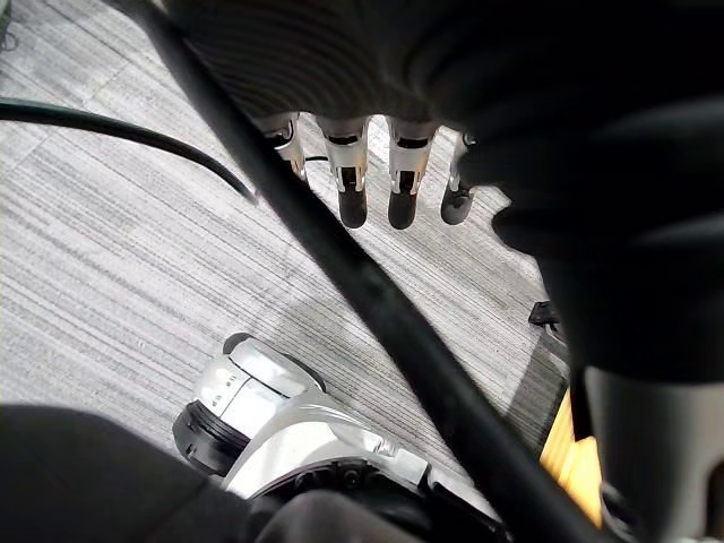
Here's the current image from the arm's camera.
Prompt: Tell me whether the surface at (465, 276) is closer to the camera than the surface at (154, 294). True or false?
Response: false

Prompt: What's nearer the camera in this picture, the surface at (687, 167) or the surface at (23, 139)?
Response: It's the surface at (687, 167).

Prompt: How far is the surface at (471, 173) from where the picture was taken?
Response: The surface at (471, 173) sits about 7.3 cm away.

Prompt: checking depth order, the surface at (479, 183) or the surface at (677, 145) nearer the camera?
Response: That's the surface at (677, 145).

